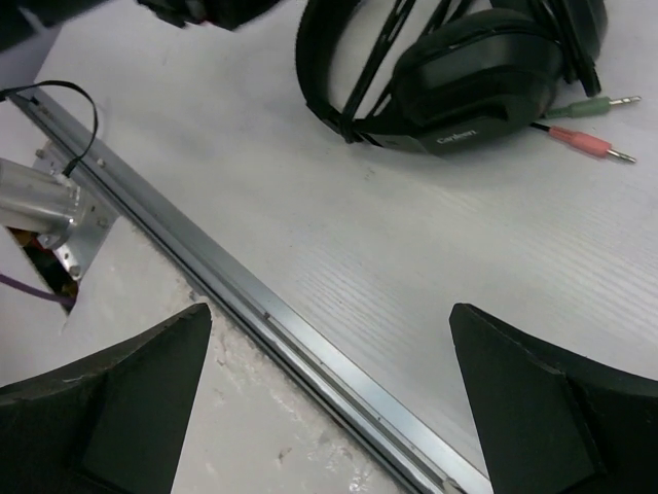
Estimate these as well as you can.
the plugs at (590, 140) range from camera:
0.227m.
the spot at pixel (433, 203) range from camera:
0.266m.
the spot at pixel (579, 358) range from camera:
0.092m.
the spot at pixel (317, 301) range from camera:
0.292m.
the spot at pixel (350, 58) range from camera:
0.321m.
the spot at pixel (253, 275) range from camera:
0.322m.
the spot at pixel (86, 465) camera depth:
0.076m.
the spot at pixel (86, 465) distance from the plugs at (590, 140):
0.265m.
